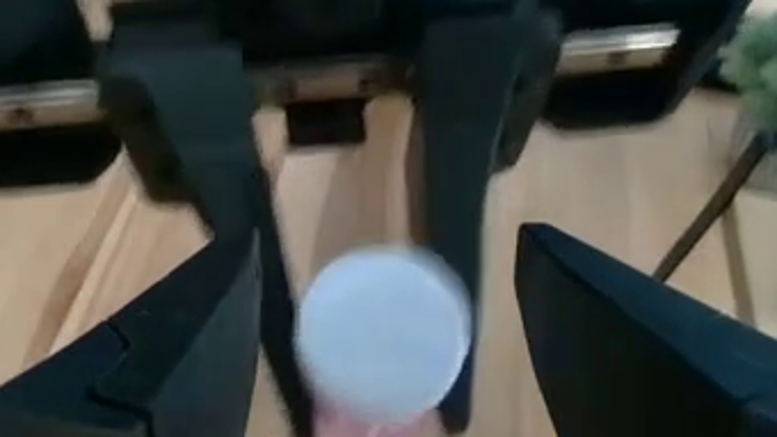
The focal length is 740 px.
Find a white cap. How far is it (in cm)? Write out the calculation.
Location: (385, 321)
Opposite edges: (295, 336), (471, 336)
Size in pixels = 471 − 295 = 176 px
True size ≈ 2.6 cm
Distance from the camera = focal length × true size ÷ size in pixels = 740 × 2.6 ÷ 176 = 10.9 cm
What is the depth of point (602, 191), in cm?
47.5
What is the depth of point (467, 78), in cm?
15.4
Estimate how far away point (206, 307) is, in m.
0.076
